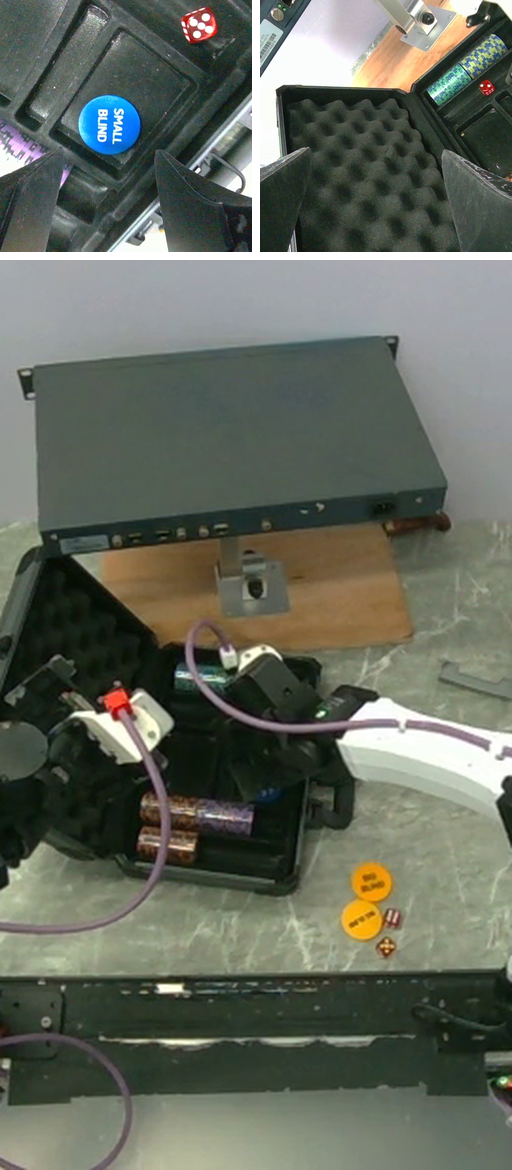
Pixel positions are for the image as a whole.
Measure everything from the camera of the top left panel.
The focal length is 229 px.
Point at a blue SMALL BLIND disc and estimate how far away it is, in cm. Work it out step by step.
Location: (109, 124)
Edges: (81, 110), (137, 138)
Size in the image = √((137 - 81)² + (138 - 110)²) = 63 px
Actual size ≈ 5.0 cm
Distance from the camera = focal length · actual size / size in the image = 229 · 5.0 / 63 = 18.2 cm
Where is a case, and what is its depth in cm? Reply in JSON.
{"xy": [142, 68], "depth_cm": 17.1}
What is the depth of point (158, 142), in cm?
17.2
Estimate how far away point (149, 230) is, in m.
0.19
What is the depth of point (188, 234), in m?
0.08
